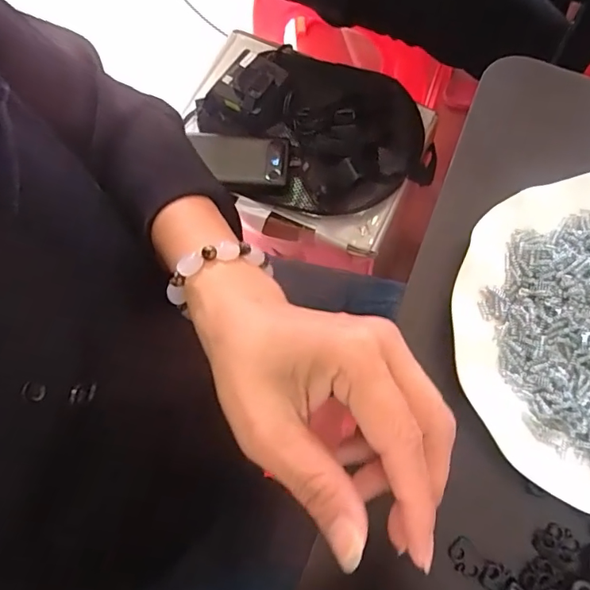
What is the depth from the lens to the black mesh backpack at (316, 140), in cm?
64.3
